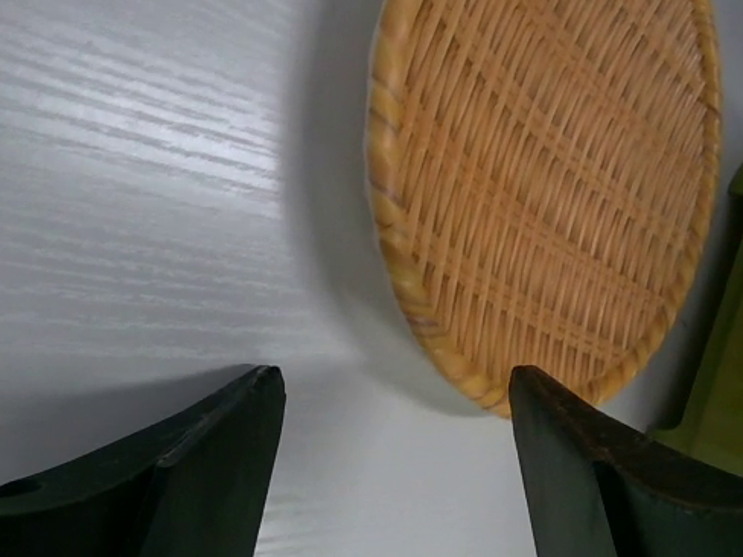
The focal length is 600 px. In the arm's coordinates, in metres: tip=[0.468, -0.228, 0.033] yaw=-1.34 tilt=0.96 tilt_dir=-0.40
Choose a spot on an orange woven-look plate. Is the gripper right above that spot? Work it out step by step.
Orange woven-look plate: pixel (542, 142)
Where the gripper would land: (350, 362)
Error right in the image ≈ 0.067 m
Error up in the image ≈ 0.063 m
Image right, in the arm's axes = (cos(yaw), sin(yaw)) = (cos(-1.34), sin(-1.34)) = (0.229, -0.973)
Image up, in the arm's axes = (-sin(yaw), cos(yaw)) = (0.973, 0.229)
Move = error right × image right + error up × image up = 0.067 × (0.229, -0.973) + 0.063 × (0.973, 0.229) = (0.077, -0.051) m
New position = tip + move = (0.468, -0.228) + (0.077, -0.051) = (0.545, -0.279) m
Distance to move = √(0.077² + (-0.051)²) = 0.092 m
Lined up (within 0.02 m)? 0.092 ≥ 0.02, so no
